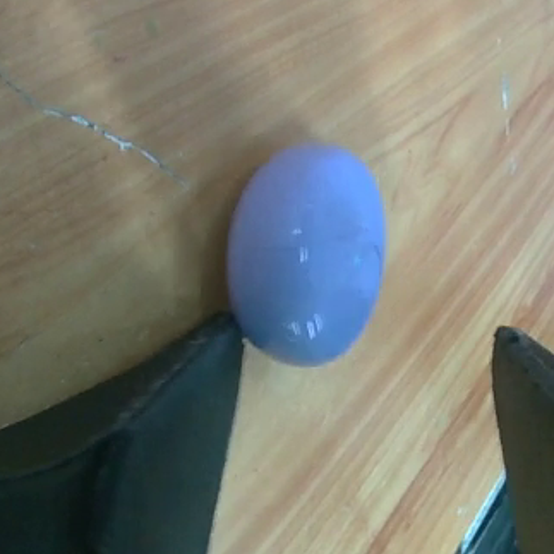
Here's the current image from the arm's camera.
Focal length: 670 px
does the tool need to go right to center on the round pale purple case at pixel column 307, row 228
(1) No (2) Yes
(1) No
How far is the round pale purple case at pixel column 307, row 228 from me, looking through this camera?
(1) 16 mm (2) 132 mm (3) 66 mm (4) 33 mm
(2) 132 mm
